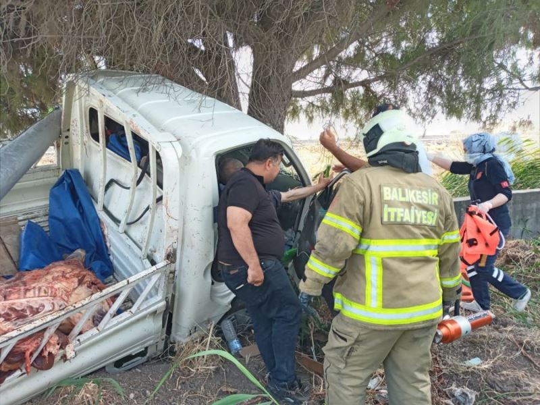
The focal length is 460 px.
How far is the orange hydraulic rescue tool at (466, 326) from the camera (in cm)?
267.2
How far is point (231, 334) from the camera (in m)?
3.39
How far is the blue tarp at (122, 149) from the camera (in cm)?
370.9
